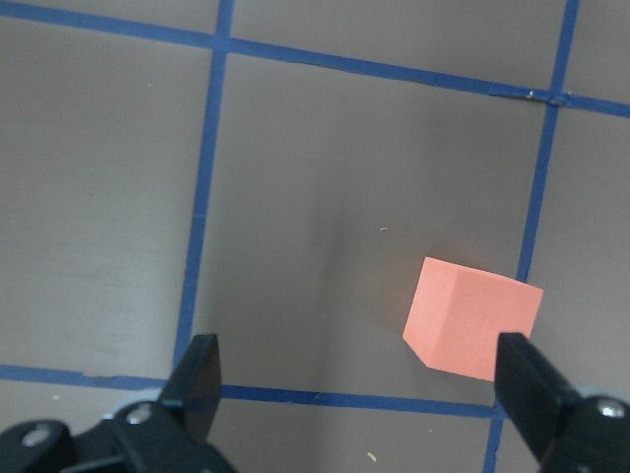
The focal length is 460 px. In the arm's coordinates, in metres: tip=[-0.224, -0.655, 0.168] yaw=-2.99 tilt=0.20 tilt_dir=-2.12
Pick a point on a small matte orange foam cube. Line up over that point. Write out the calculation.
Small matte orange foam cube: pixel (465, 305)
Spot straight below the gripper: (314, 276)
Gap right in the image ≈ 0.088 m
Gap up in the image ≈ -0.012 m
Image right, in the arm's axes = (cos(yaw), sin(yaw)) = (cos(-2.99), sin(-2.99)) = (-0.989, -0.151)
Image up, in the arm's axes = (-sin(yaw), cos(yaw)) = (0.151, -0.989)
Move = gap right · image right + gap up · image up = 0.088 · (-0.989, -0.151) + (-0.012) · (0.151, -0.989) = (-0.089, -0.001) m
New position = tip + move = (-0.224, -0.655) + (-0.089, -0.001) = (-0.313, -0.656) m
Length of the move = √((-0.089)² + (-0.001)²) = 0.089 m
Lined up already (within 0.02 m)? 0.089 ≥ 0.02, so no
